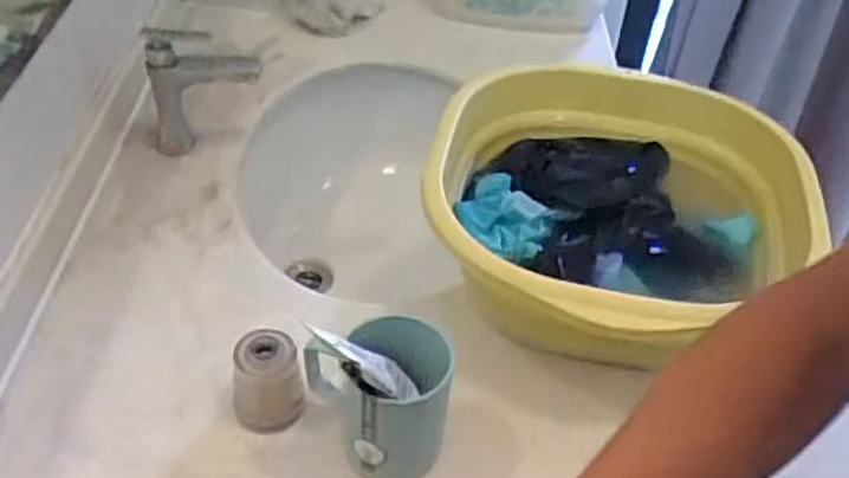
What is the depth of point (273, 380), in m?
0.64
